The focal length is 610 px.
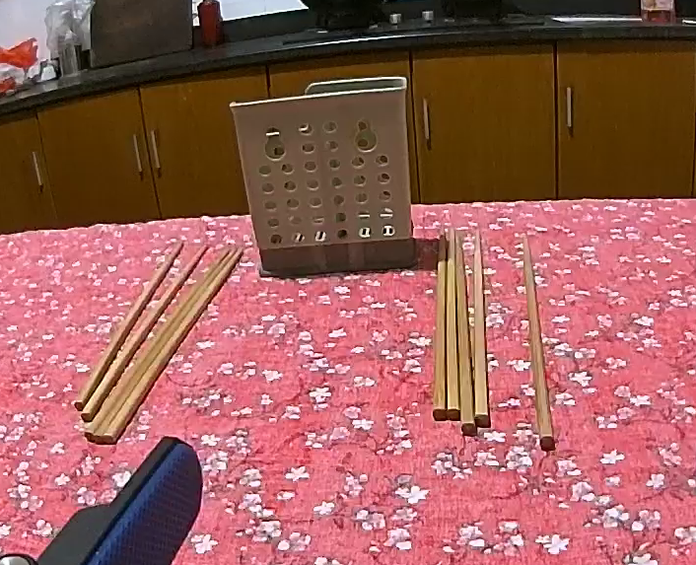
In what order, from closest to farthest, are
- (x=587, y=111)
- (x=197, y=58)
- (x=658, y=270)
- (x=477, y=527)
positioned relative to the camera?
(x=477, y=527), (x=658, y=270), (x=587, y=111), (x=197, y=58)

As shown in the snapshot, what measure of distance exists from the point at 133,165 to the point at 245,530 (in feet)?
5.20

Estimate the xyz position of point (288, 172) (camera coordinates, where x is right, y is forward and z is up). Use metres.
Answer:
(-0.046, 0.457, 0.083)

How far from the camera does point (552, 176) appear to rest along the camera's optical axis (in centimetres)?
155.8

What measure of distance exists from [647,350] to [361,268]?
0.23 meters

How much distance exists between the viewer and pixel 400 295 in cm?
43.6

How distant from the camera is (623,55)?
1.40 m

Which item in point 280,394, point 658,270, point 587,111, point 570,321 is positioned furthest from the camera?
point 587,111

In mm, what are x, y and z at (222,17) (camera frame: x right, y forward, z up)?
(-469, 1967, 914)

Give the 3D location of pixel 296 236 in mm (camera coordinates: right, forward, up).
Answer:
(-41, 483, 36)

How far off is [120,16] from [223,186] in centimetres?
90.3

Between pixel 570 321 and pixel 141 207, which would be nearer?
pixel 570 321

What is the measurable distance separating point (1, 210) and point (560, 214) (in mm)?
1830

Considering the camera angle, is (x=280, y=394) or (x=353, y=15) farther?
(x=353, y=15)

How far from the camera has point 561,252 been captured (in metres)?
0.47

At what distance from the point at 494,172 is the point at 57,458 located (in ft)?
4.72

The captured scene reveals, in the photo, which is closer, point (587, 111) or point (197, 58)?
point (587, 111)

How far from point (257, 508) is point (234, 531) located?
1.7cm

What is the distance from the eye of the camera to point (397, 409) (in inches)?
12.44

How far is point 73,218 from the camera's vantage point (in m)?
1.75

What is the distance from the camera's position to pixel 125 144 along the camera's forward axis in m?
1.64

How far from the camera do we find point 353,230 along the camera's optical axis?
474 millimetres

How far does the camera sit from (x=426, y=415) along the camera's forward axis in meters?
0.31
